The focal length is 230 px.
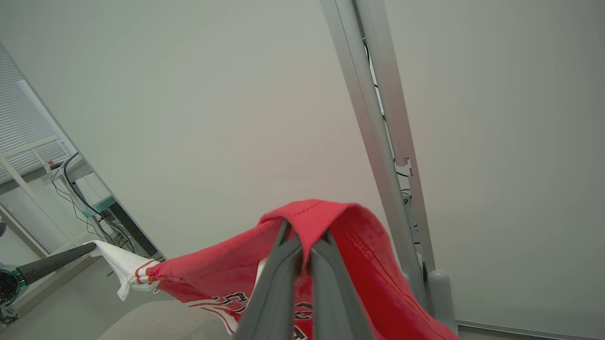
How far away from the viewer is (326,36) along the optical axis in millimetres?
323

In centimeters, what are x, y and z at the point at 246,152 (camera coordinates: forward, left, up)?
(49.4, 12.0, 7.5)

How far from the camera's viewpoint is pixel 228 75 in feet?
1.374

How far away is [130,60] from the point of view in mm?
465

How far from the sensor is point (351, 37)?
1.014 feet

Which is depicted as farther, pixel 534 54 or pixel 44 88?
pixel 44 88

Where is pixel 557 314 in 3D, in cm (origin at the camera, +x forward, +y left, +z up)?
(33.8, -39.6, -19.8)

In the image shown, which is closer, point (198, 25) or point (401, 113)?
point (401, 113)

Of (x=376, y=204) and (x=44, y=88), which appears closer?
(x=376, y=204)

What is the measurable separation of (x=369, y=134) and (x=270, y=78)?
192mm

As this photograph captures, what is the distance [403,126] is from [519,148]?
141 millimetres

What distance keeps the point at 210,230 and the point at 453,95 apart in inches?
25.98

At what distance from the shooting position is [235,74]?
41.4 centimetres

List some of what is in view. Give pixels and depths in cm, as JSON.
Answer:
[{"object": "grey metal post", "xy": [377, 141], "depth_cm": 36.1}]

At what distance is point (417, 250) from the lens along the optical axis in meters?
0.406

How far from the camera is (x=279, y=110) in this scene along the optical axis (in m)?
0.416

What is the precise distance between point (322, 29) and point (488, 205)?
1.121ft

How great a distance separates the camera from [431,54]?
28.4 centimetres
